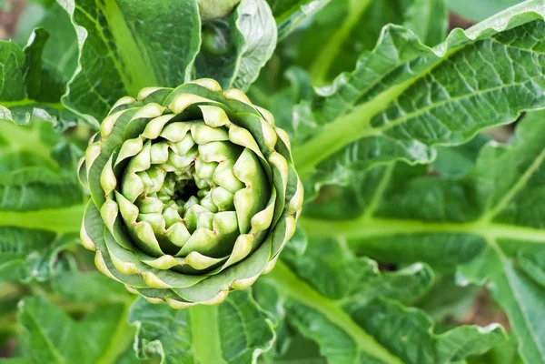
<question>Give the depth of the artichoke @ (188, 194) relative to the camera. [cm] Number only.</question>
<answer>46.4</answer>
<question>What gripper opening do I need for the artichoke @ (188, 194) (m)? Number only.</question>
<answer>0.100</answer>
